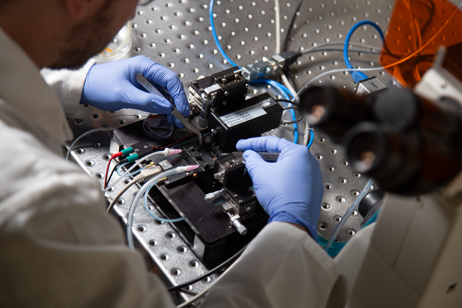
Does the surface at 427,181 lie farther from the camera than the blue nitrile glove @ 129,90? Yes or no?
no

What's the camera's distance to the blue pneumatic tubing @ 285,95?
95.9 centimetres

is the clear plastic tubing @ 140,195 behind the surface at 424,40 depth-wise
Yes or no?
no

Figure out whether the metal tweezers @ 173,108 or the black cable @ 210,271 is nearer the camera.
the black cable

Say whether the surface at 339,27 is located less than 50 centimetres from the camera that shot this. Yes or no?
no

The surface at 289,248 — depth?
70.5 centimetres

